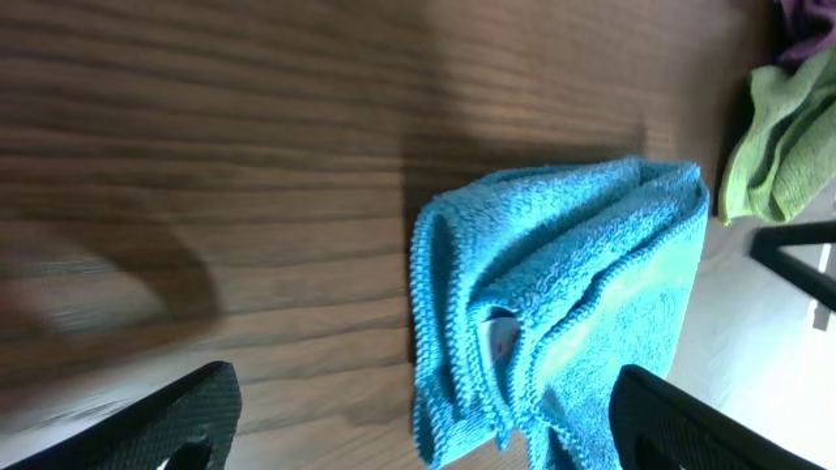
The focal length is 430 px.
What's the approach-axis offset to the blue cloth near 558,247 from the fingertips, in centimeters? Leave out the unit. 5.8
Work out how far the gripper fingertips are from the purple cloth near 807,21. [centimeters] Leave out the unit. 41.4
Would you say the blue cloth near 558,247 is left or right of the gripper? right
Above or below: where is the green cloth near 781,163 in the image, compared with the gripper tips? above
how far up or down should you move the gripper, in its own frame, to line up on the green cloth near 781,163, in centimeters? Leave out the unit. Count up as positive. -2.4
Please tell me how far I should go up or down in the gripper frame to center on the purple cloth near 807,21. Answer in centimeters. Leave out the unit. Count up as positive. 7.7
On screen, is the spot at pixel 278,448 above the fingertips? no
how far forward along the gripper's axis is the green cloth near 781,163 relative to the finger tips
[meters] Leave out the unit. 0.258
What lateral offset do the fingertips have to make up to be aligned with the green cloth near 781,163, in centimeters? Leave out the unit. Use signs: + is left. -29.0
